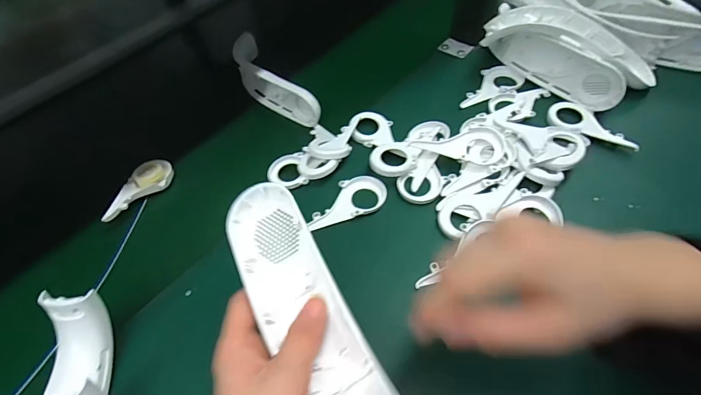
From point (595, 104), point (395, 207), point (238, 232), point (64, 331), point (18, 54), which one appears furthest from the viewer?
point (18, 54)

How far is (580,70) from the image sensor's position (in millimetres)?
455

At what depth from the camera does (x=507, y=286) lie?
0.199 m

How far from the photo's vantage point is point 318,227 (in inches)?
14.90

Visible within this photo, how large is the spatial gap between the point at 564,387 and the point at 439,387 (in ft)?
0.288

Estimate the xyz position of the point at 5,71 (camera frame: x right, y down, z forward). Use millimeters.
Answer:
(-1235, -451, 1370)

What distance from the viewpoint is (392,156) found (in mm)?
412

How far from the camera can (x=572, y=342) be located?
7.54 inches

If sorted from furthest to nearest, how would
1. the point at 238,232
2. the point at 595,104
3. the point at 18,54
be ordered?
1. the point at 18,54
2. the point at 595,104
3. the point at 238,232

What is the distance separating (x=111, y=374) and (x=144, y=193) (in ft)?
0.635

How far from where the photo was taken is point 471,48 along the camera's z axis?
0.535m

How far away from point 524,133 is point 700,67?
0.253m

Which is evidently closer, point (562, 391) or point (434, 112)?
point (562, 391)

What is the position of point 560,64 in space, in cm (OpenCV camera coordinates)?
(25.0, -15.8, 46.7)

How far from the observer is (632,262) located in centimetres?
20.9

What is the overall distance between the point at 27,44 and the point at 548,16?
165.0 cm

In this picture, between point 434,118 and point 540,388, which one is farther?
point 434,118

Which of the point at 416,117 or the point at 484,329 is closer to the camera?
the point at 484,329

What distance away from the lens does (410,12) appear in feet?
1.932

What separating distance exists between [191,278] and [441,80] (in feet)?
1.242

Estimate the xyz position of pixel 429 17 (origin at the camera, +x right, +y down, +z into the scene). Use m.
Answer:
(0.116, -0.264, 0.572)

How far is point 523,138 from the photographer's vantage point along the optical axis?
16.35 inches

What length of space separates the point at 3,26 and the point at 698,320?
5.853 ft
